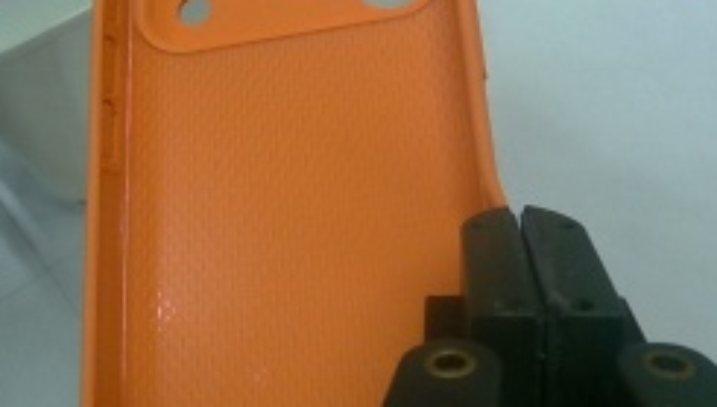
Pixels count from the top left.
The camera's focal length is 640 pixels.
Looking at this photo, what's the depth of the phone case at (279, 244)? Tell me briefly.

Looks like 11.5 cm.

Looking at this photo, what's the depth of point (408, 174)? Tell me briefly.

Looks like 12.3 cm.

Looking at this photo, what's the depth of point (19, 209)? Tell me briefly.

Looks like 36.6 cm.

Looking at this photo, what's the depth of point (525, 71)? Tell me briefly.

Looks like 35.3 cm.

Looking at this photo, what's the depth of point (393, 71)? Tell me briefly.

Looks like 13.0 cm.

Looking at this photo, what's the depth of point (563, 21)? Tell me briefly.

Looks like 37.5 cm.

